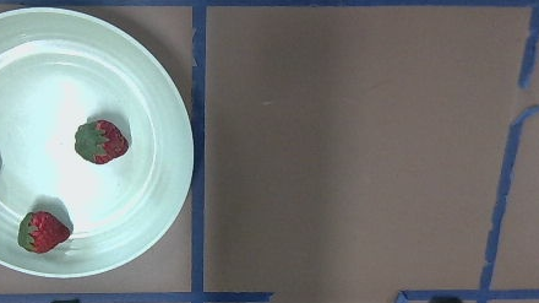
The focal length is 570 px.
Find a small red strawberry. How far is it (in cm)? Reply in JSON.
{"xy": [99, 142], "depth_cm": 40.0}
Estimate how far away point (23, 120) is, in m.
0.42
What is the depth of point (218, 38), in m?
0.41
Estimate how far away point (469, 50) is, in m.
0.41
